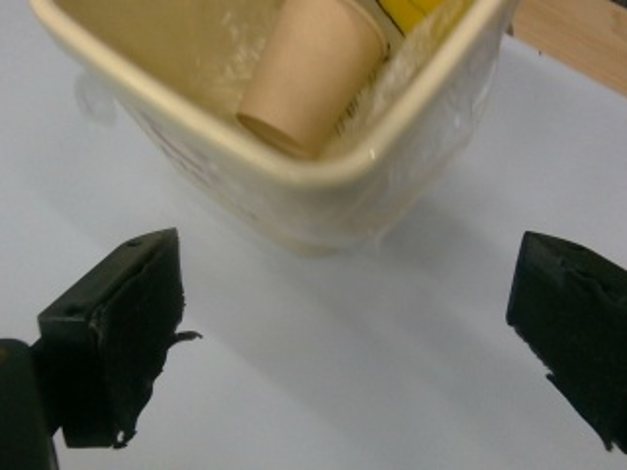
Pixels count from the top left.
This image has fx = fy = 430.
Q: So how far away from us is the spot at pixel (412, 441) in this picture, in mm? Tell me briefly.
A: About 248mm.
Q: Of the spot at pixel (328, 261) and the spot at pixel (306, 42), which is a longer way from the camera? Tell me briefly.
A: Probably the spot at pixel (328, 261).
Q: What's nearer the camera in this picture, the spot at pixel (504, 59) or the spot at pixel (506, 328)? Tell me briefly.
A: The spot at pixel (506, 328) is the nearer one.
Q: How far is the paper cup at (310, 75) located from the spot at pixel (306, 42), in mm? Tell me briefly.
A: Roughly 19mm.
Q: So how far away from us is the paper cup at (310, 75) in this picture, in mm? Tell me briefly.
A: Depth: 240mm.
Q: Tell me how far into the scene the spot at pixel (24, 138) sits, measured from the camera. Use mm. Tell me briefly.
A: Approximately 299mm.
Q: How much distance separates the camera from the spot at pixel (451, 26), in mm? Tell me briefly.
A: Looks like 171mm.
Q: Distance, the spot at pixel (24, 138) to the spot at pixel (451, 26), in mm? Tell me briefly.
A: Looks like 293mm.
